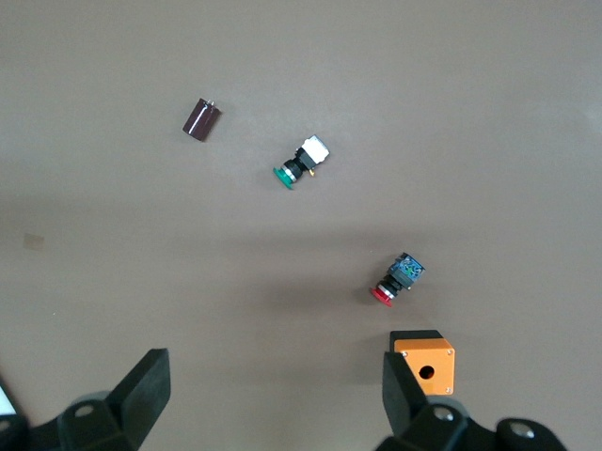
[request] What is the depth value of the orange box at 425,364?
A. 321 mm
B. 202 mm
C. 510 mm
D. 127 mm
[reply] C
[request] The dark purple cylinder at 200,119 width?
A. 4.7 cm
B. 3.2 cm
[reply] B
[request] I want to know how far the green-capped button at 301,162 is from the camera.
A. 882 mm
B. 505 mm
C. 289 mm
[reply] B
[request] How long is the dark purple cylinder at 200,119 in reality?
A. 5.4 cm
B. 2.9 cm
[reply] A
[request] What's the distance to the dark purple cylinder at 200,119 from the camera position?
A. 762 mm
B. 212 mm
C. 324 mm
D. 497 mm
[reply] D
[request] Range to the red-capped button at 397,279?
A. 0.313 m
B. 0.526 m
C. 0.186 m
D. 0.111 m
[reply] B
